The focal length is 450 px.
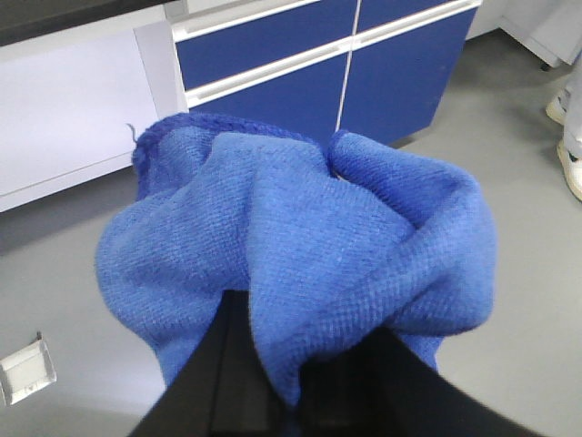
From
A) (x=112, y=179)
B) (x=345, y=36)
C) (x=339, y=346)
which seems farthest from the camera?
(x=112, y=179)

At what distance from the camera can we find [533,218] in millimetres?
1391

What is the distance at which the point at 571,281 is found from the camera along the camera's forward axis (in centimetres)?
126.3

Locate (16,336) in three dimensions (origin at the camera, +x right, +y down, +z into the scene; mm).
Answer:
(-675, 330, 1126)

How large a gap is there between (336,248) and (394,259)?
1.2 cm

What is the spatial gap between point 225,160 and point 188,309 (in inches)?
1.47

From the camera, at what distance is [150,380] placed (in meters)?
1.073

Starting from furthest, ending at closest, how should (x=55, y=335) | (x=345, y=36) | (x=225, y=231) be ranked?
(x=55, y=335) → (x=345, y=36) → (x=225, y=231)

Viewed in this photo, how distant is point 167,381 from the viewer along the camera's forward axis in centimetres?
11.6

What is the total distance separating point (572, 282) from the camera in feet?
4.139

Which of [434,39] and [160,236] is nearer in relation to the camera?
[160,236]

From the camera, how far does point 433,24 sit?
3.662 ft

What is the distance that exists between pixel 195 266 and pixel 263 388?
38mm

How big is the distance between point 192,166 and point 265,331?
6.2cm

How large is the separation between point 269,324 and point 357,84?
110.9 centimetres

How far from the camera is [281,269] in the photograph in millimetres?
91

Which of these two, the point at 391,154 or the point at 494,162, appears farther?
the point at 494,162

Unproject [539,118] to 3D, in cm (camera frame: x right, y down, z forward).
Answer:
(91.8, -31.0, 166.5)

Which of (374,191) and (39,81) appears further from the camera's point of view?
(39,81)

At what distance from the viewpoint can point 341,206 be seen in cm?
10.5

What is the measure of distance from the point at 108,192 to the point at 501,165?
1275mm

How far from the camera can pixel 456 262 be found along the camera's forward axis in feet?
0.303

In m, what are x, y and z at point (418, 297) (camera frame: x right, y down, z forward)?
(0.026, 0.019, 0.092)
